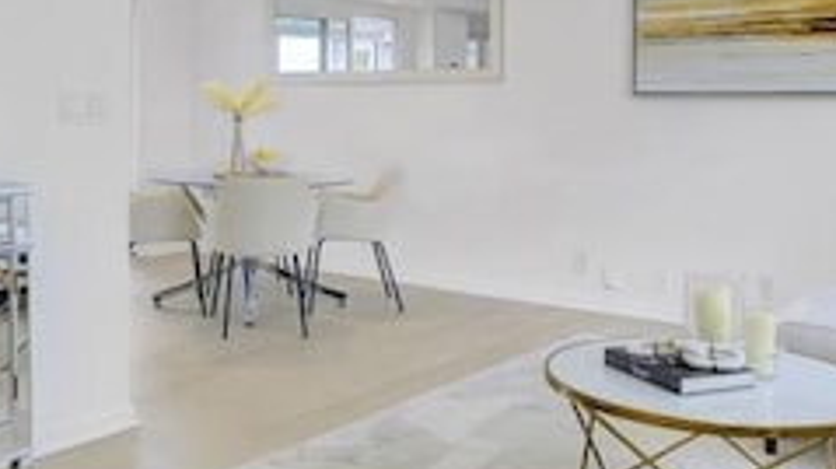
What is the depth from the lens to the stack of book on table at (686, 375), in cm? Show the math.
Edges: (603, 352), (752, 386)
Real size across the view ≈ 39.4 cm
Size in the image = sqrt((752 - 603)^2 + (386 - 352)^2) = 153 px
Focal length ≈ 1020 px
Distance = focal length * real size / size in the image = 1020 * 39.4 / 153 = 262.7 cm
